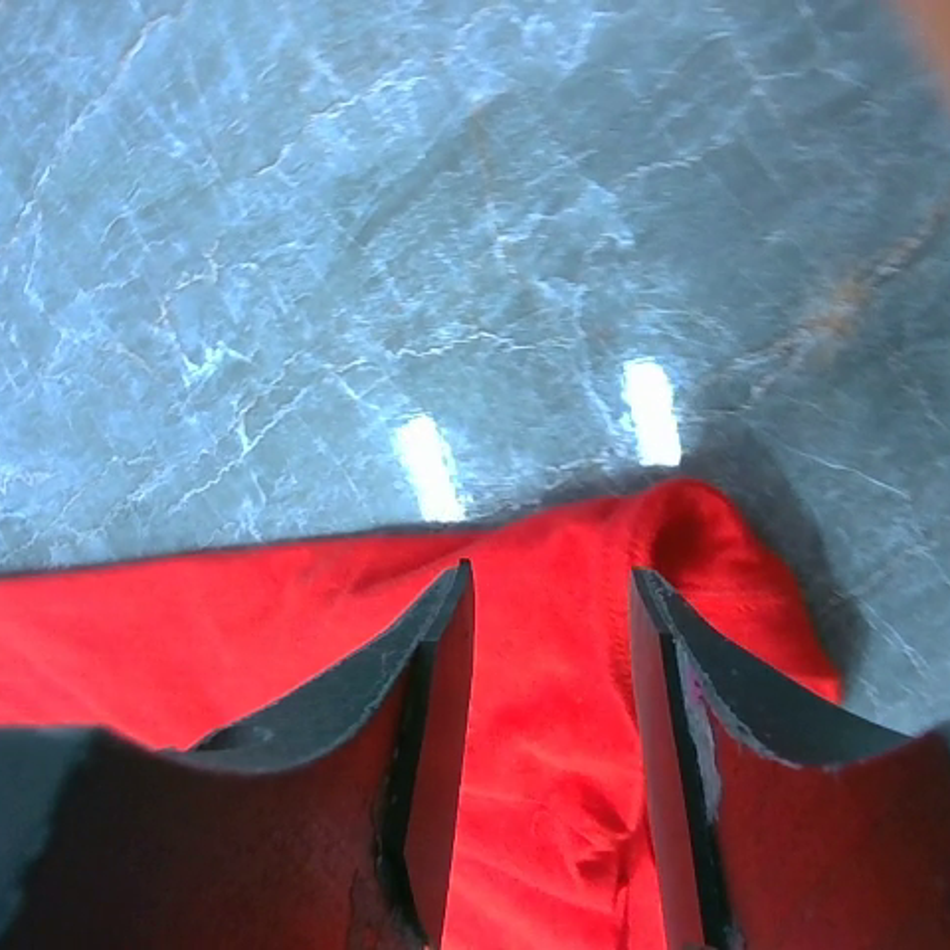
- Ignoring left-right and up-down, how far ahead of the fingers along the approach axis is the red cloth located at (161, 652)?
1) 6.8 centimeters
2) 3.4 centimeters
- 1) 6.8 centimeters
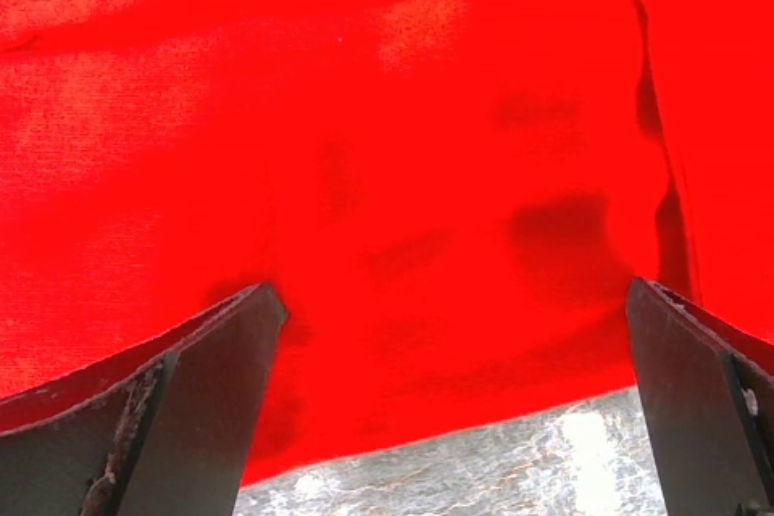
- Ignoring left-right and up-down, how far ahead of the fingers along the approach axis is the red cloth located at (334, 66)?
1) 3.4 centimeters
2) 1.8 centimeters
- 1) 3.4 centimeters
